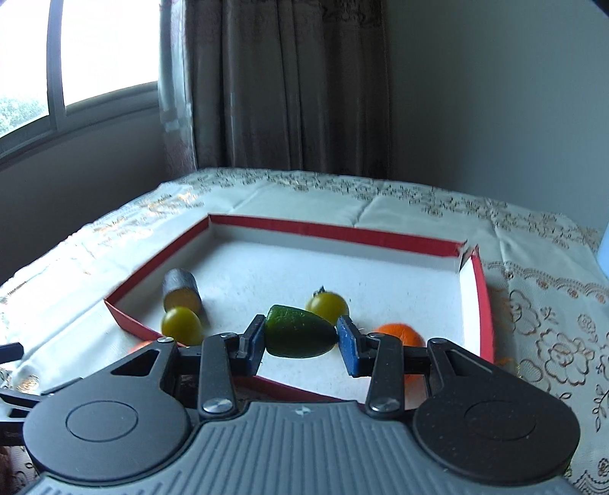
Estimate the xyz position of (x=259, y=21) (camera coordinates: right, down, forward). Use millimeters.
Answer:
(-127, -697, 643)

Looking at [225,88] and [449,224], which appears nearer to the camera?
[449,224]

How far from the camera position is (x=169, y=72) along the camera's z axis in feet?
2.127

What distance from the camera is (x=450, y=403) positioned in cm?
5.2

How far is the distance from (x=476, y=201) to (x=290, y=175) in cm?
38.7

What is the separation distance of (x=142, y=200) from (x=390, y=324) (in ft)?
1.906

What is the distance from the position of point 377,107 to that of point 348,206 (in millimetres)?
911

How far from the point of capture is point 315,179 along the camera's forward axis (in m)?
0.572

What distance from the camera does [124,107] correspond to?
680mm

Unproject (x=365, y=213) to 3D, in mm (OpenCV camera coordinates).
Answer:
(94, -59, 415)

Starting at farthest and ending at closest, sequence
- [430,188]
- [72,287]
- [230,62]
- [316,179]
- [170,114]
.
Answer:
[170,114] > [230,62] > [316,179] > [430,188] > [72,287]

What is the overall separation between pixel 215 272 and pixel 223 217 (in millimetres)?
84

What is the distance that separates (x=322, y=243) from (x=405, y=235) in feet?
0.305

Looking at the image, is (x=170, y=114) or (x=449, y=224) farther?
(x=170, y=114)

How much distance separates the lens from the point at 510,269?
277 millimetres

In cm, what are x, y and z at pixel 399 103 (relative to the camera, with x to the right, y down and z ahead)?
(42.0, -64.7, 105.9)

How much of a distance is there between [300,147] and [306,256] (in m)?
0.685

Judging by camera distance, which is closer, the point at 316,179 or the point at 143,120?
the point at 316,179

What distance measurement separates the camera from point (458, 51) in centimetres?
75.5

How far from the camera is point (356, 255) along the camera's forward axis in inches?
12.18

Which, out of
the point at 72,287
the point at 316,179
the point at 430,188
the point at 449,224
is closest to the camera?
the point at 72,287

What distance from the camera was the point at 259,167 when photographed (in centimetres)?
84.2

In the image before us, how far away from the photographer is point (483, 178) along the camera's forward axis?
2.974ft
